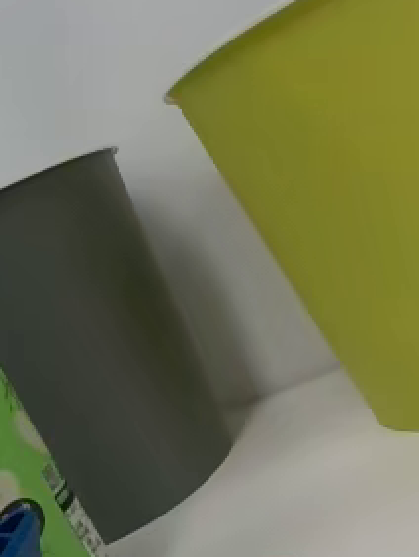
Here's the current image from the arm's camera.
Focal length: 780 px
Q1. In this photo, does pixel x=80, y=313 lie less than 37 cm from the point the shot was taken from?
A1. no

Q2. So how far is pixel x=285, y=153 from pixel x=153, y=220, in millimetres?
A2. 261 mm

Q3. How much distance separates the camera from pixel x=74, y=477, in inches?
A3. 19.2 in

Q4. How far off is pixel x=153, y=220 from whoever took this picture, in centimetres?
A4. 62.9 cm

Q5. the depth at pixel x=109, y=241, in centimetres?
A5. 50.1 cm

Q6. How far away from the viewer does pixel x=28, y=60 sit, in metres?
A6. 0.625 m

